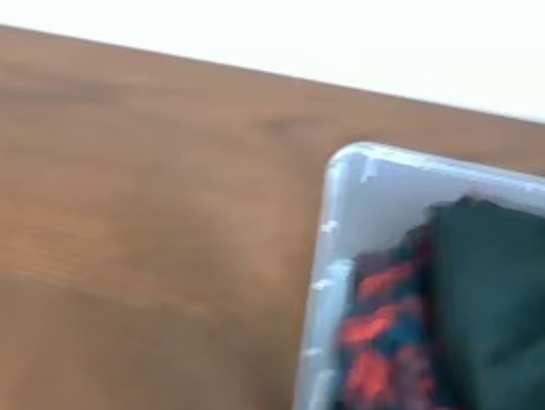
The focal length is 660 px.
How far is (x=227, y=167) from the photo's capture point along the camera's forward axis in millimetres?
669

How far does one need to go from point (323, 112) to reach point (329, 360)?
372 mm

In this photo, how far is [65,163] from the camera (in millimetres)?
643

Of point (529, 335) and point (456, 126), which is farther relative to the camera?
point (456, 126)

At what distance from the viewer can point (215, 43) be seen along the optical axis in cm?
77.2

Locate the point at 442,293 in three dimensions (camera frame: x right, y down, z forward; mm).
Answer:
(103, 54, 406)

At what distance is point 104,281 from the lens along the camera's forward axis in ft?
1.834

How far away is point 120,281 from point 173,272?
0.152 feet

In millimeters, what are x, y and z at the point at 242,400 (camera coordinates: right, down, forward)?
(-24, 153, 504)

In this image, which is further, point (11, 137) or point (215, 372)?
point (11, 137)

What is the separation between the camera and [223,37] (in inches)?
30.11

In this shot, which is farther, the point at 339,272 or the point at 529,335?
the point at 339,272

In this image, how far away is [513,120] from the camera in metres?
0.778

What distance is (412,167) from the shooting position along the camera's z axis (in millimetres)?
523

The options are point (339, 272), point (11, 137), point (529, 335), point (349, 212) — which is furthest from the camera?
point (11, 137)

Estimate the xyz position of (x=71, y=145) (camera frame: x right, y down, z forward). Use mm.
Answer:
(-204, -60, 661)

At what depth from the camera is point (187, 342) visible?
20.92 inches

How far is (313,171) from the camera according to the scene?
68.0 centimetres

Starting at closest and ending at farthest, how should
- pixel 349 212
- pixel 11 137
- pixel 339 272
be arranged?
1. pixel 339 272
2. pixel 349 212
3. pixel 11 137

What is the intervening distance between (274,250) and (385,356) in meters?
0.181

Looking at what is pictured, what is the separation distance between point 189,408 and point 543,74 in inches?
21.17

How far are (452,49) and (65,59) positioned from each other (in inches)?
16.99

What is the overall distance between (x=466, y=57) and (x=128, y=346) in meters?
0.487
